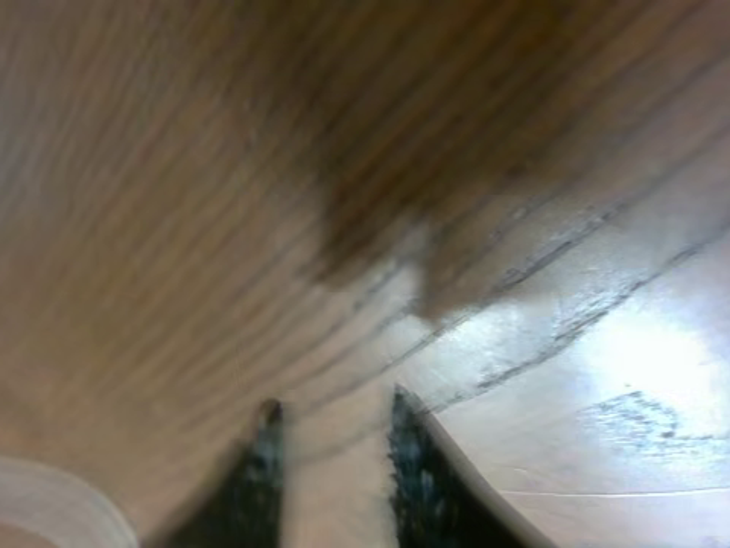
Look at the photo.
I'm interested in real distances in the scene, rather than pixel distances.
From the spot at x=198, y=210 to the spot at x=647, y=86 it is 0.09 meters.
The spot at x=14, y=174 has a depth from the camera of 0.12 meters.
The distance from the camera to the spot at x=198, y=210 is 0.11 meters.
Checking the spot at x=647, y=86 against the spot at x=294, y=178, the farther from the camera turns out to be the spot at x=294, y=178.
